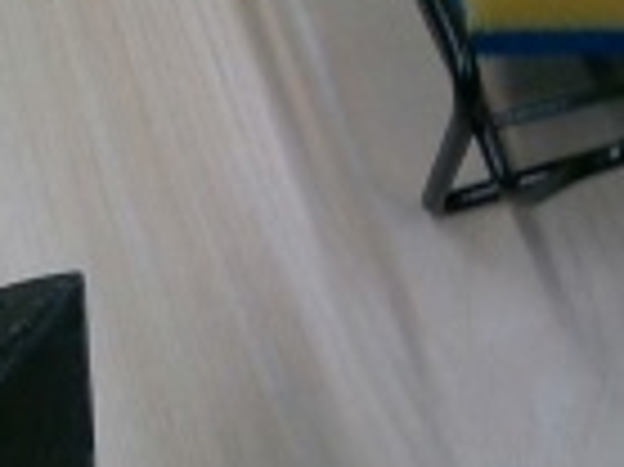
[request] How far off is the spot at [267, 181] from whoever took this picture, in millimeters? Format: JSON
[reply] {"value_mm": 178}
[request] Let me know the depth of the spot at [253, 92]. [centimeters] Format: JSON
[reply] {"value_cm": 18.5}
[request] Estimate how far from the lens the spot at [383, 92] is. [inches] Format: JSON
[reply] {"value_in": 7.3}
